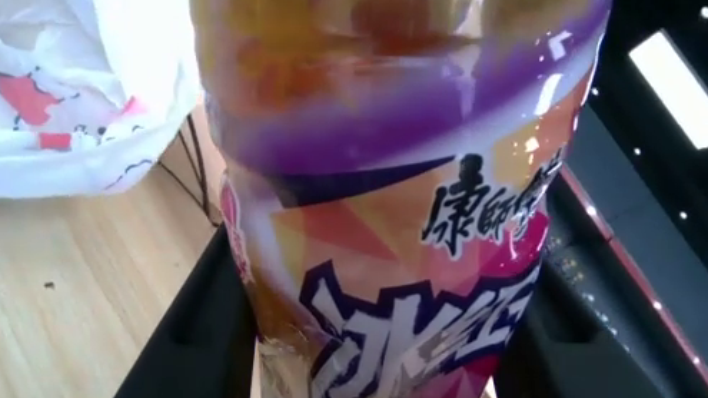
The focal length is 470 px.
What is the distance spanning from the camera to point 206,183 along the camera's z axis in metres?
0.536

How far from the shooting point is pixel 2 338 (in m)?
0.211

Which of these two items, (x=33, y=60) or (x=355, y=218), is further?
(x=33, y=60)

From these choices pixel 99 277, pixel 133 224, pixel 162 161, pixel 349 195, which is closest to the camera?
pixel 349 195

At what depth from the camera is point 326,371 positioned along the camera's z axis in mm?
82

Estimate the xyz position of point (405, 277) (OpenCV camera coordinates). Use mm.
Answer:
(8, 12, 70)

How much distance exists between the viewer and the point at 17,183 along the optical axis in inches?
9.06

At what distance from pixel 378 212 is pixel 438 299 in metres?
0.019

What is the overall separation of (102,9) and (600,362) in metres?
0.385

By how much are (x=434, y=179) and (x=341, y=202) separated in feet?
0.043

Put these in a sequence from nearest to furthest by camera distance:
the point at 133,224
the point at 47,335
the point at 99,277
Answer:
the point at 47,335 < the point at 99,277 < the point at 133,224

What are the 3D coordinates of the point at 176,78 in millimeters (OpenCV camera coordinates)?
(-122, -83, 319)

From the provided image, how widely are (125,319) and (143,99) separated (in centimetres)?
14.8

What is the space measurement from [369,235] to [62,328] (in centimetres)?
24.9

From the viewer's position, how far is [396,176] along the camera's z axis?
6.3 cm

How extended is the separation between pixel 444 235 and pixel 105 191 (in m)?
0.272

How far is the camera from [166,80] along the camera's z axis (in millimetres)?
319

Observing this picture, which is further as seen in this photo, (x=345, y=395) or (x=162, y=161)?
(x=162, y=161)

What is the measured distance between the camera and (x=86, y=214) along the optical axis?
322 mm

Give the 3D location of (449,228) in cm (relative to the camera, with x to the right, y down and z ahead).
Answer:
(1.4, 0.4, 6.8)

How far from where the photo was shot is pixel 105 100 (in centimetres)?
34.5

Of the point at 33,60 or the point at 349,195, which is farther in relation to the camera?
the point at 33,60

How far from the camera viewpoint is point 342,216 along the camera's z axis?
2.62 inches
